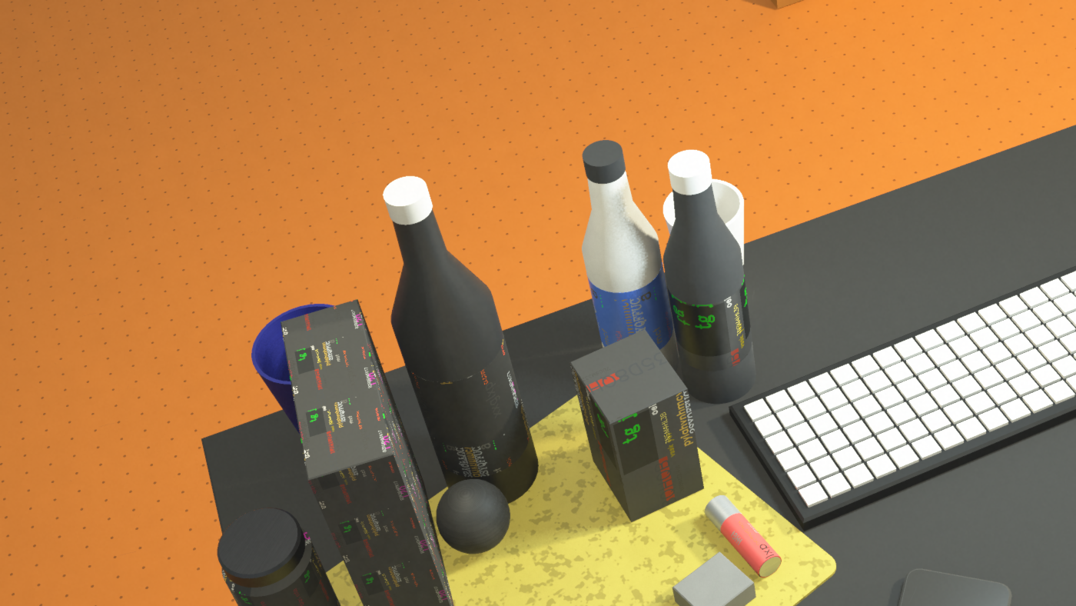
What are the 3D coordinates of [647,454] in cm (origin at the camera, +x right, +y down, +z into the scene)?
(8.1, 11.2, 118.5)

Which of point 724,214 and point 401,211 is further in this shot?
point 724,214

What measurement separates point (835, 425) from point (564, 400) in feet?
0.748

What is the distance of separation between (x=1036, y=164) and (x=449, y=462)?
60.3 centimetres

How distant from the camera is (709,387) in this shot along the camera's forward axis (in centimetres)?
128.8

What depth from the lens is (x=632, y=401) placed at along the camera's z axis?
3.797ft

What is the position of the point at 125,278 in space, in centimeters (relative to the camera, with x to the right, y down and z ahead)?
(-64.3, -3.9, 250.0)

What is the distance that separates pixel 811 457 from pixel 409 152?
147.9cm

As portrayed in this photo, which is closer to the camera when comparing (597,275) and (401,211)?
(401,211)

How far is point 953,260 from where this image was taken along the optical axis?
1.367m

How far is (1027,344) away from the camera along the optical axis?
126.5cm

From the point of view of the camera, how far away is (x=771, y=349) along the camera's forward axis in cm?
133.2

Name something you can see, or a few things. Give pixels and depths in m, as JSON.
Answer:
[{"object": "bottle", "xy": [623, 257], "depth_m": 1.220}, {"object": "jar", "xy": [273, 562], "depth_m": 1.105}]

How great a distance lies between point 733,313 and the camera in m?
1.235

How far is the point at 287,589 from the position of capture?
3.657 ft

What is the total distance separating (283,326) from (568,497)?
0.273 meters

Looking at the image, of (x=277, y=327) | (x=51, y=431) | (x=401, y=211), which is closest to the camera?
(x=401, y=211)

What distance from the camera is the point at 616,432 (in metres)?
1.156
